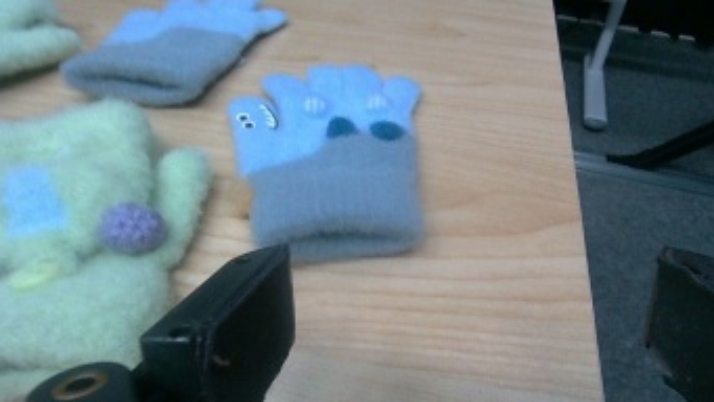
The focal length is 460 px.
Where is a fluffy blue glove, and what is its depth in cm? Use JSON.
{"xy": [325, 141], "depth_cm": 18.3}
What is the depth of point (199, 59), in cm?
21.5
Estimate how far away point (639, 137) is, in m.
1.399
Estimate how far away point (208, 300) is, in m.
0.070
